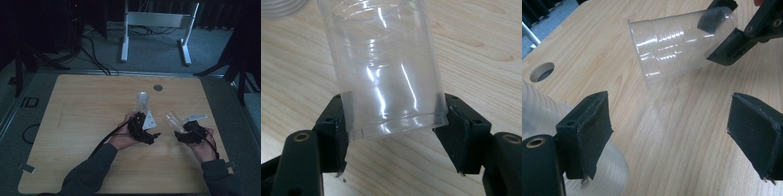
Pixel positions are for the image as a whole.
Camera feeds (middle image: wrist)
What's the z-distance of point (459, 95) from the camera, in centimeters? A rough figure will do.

17 centimeters

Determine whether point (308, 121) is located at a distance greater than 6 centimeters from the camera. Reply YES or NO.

YES

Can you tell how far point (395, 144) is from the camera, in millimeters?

147 millimeters

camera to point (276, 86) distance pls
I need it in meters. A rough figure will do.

0.15 meters

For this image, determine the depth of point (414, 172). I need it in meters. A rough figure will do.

0.14 meters

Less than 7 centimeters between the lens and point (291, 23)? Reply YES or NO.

NO

